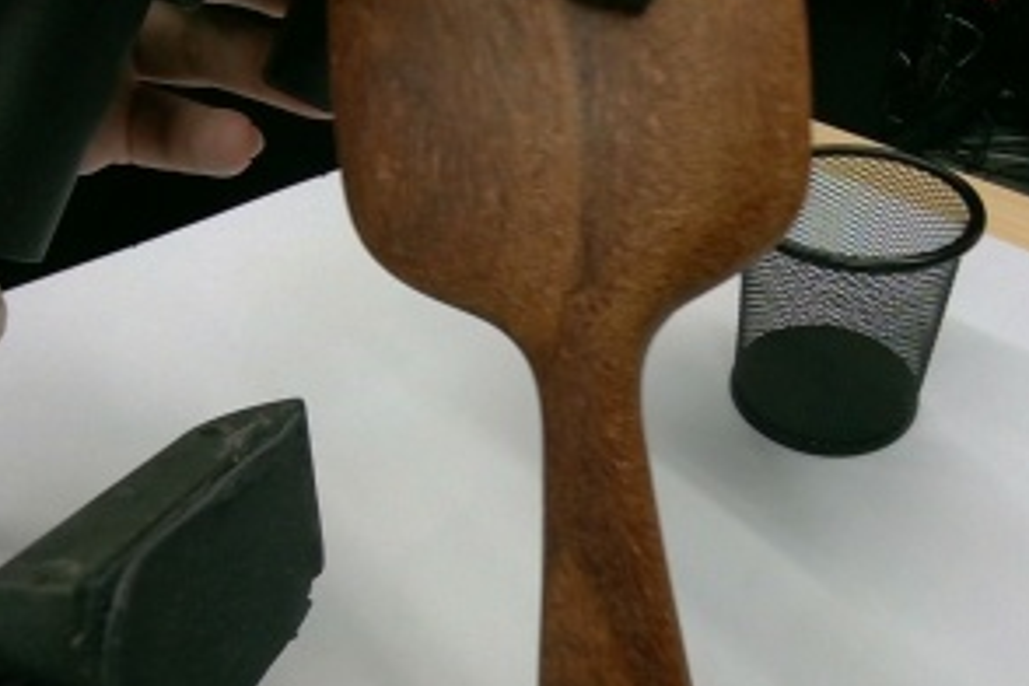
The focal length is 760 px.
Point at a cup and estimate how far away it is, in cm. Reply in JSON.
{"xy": [845, 299], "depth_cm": 26.2}
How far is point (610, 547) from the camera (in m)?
0.126
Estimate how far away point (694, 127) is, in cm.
12.5
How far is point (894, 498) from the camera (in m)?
0.300
